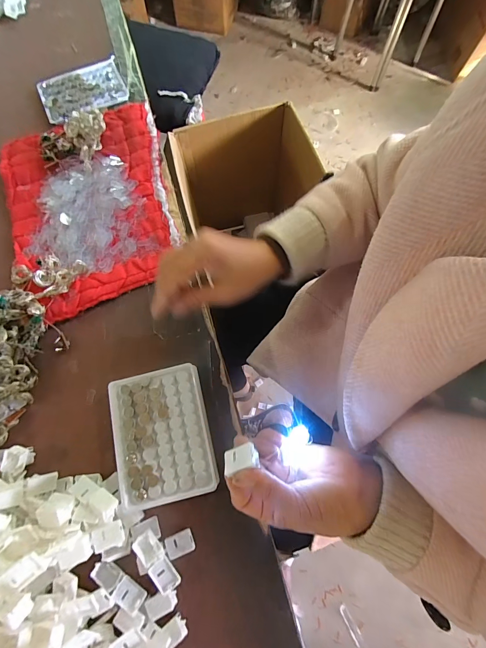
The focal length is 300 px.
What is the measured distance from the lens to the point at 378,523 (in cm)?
23.9

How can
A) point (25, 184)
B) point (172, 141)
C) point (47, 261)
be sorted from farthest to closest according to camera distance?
point (172, 141)
point (25, 184)
point (47, 261)

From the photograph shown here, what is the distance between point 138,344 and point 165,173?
256mm

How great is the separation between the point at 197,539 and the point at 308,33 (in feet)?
7.063

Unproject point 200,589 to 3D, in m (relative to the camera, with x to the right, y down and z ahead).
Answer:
(-0.042, 0.263, 0.300)

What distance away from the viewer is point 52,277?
0.386m

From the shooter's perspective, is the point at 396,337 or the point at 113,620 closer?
the point at 396,337

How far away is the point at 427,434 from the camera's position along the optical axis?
221 millimetres

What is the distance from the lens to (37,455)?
0.338 metres

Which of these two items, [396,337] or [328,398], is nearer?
[396,337]

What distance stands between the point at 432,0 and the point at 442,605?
2200 millimetres

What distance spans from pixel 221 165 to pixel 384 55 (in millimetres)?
1215

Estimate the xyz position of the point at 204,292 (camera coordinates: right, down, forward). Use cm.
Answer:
(-3.9, -3.1, 30.4)

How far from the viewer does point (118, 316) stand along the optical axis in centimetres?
38.4

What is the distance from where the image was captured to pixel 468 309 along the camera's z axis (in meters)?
0.161

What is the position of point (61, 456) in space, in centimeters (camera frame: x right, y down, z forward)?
(-20.1, 14.7, 33.5)

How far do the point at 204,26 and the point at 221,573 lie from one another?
2.203m

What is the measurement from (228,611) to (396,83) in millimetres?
1964

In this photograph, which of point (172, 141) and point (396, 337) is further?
point (172, 141)

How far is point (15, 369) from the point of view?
0.343 metres

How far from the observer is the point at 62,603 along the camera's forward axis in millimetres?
262

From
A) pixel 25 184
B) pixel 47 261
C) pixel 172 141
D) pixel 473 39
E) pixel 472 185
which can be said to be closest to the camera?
pixel 472 185

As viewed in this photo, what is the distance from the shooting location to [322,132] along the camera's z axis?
4.493ft
